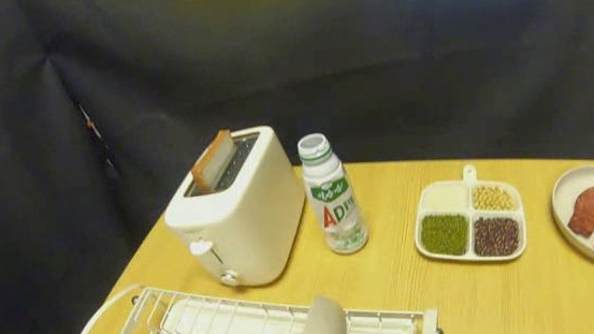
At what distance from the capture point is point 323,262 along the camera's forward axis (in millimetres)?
477

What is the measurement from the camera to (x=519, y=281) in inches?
13.59

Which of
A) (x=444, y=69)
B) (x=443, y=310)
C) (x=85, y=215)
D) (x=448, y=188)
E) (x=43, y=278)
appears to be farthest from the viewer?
(x=85, y=215)

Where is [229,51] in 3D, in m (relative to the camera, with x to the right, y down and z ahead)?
(-0.131, -0.260, 0.641)

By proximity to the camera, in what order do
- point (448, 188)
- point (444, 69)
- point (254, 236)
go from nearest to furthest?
point (254, 236), point (448, 188), point (444, 69)

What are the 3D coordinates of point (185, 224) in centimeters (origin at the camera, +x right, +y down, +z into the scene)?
(-13.3, 7.4, 39.8)

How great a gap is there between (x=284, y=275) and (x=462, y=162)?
37.3cm

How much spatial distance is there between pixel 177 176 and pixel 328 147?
0.60 meters

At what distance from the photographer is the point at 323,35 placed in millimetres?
592

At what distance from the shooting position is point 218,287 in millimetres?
494

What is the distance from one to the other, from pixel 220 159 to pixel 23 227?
582 mm

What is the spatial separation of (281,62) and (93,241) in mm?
693

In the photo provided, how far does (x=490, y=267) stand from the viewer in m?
0.38

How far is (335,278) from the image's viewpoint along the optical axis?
446 millimetres

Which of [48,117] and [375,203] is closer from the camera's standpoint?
[375,203]

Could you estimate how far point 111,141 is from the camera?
33.30 inches

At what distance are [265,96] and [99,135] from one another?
19.29 inches

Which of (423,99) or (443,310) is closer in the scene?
(443,310)

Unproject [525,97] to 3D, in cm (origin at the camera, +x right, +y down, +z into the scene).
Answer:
(43.0, -17.6, 56.6)

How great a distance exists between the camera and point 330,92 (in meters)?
0.67

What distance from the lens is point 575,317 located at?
0.27 meters

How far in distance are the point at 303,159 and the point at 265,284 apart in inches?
8.58

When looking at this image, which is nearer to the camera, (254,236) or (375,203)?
(254,236)
